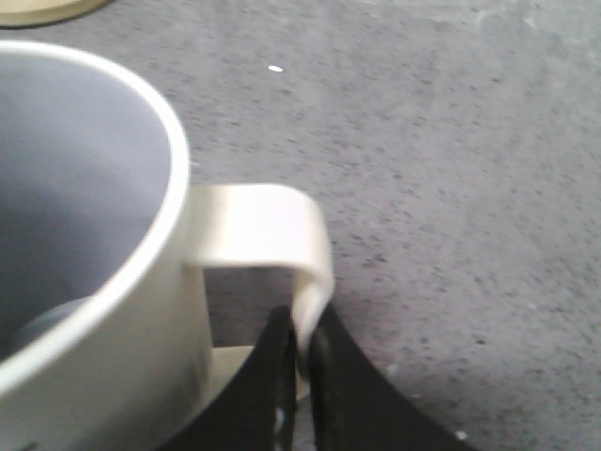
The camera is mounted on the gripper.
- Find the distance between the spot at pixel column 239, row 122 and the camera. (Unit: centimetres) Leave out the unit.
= 23.9
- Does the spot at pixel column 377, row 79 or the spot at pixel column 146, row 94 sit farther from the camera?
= spot at pixel column 377, row 79
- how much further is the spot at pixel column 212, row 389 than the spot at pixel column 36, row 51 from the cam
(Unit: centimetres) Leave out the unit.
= 3.8
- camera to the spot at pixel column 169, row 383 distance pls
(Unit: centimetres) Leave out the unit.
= 10.2
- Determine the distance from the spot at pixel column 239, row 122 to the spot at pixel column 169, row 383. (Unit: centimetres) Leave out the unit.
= 16.0
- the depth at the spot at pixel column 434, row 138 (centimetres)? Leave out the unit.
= 23.5
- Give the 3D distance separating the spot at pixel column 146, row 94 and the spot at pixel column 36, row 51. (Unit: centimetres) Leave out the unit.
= 2.6
